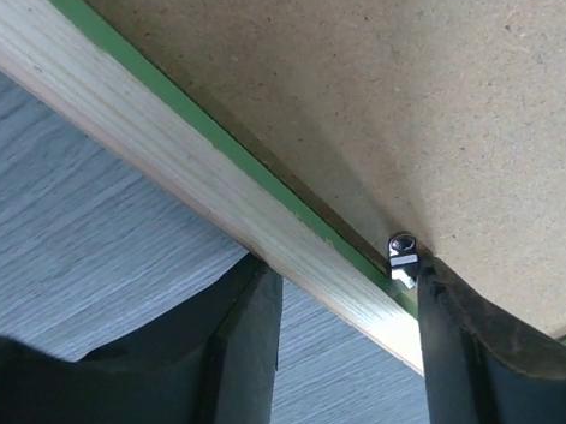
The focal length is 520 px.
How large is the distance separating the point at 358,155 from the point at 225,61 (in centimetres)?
3.9

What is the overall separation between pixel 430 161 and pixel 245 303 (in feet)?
0.20

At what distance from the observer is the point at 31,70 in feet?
0.33

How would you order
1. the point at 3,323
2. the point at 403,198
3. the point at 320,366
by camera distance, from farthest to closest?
the point at 320,366 > the point at 3,323 > the point at 403,198

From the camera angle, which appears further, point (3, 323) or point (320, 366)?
point (320, 366)

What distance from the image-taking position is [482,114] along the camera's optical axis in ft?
0.40

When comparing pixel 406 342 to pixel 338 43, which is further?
pixel 406 342

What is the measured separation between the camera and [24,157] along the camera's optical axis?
0.12 meters

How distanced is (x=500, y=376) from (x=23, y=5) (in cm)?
9.5

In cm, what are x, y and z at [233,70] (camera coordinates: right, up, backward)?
(-1.0, 3.0, -11.0)

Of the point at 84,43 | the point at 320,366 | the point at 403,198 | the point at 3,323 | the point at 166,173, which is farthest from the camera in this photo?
the point at 320,366

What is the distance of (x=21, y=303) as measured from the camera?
15.8 centimetres

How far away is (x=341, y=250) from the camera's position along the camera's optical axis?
0.14m

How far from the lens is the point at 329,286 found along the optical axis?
147mm

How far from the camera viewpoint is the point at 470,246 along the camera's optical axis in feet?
0.50

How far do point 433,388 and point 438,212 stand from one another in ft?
0.16

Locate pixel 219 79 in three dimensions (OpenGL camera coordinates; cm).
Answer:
(-1.3, 2.8, -11.2)

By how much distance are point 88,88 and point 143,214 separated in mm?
43

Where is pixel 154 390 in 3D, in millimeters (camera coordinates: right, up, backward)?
(-13, -19, -59)

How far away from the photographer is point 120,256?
0.15 m

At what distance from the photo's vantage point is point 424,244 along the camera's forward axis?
0.15 m

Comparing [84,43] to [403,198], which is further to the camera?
[403,198]
